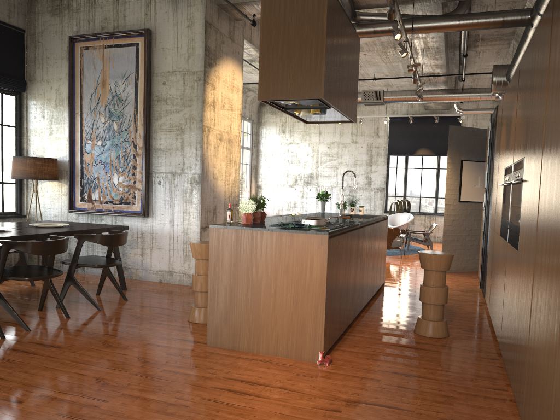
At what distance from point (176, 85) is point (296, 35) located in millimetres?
3876

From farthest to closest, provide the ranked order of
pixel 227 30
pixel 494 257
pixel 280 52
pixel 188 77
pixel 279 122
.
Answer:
pixel 279 122
pixel 227 30
pixel 188 77
pixel 494 257
pixel 280 52

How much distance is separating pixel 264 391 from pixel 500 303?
2.91 meters

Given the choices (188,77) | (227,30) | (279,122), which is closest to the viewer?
(188,77)

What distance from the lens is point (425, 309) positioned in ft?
18.7

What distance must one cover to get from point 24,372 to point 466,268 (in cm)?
903

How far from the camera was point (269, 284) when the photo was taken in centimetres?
476

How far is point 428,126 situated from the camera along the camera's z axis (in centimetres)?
1722

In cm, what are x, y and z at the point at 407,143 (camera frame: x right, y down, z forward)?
(461, -299, 1752)

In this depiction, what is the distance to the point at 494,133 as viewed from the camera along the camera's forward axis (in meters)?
7.35

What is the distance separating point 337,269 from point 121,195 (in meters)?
4.86

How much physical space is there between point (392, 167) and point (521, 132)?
45.0 feet

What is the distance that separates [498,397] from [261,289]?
227 cm

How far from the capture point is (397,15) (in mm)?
5979

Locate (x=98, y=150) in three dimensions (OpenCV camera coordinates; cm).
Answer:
(-317, -131, 849)

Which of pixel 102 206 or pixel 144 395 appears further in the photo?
pixel 102 206

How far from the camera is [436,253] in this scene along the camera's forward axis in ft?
18.5

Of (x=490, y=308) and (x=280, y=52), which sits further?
(x=490, y=308)

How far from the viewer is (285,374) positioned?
4.33 meters

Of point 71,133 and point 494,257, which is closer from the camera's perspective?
point 494,257

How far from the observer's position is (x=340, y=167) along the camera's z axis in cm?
1841

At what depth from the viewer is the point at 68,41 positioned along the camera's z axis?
8652mm

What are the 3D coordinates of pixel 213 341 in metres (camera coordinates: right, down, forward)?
(-0.69, 1.20, 5.01)
